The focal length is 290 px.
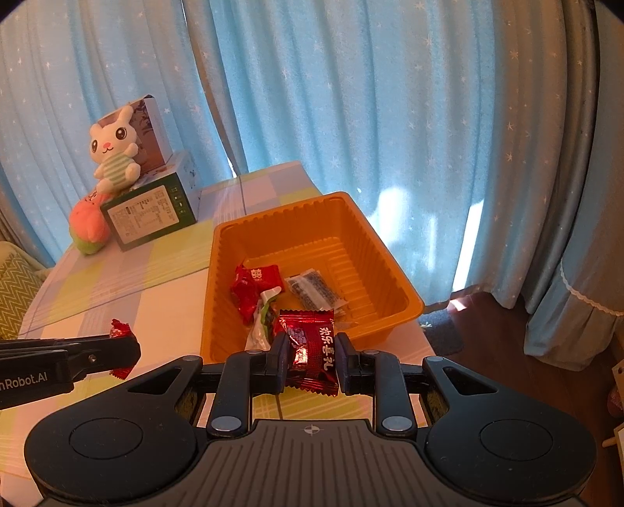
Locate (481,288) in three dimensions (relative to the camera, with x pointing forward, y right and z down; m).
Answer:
(1.182, 0.790, 0.085)

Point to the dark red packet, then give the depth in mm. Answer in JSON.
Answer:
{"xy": [312, 351], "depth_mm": 134}

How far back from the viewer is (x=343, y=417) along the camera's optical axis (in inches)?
9.93

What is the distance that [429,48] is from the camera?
57.8 cm

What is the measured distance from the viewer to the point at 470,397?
0.061 meters

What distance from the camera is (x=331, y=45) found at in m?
0.602

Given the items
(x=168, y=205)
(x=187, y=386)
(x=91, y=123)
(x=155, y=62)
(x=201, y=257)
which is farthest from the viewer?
(x=91, y=123)

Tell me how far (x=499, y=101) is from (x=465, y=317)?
0.901m

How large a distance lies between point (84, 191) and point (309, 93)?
906 mm

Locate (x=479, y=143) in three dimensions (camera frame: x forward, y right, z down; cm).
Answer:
(72.0, 51.3, -38.3)

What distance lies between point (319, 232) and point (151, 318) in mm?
302

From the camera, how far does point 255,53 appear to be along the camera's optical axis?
64.0 cm

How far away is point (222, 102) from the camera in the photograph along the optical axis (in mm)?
681

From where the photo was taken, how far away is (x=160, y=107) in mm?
687

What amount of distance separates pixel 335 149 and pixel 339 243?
1.571ft

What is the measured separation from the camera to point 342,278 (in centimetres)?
39.8

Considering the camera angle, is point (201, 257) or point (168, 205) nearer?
point (201, 257)

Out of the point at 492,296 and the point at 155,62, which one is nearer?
the point at 155,62

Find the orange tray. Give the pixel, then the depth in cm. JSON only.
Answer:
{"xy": [402, 289], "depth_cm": 27.7}
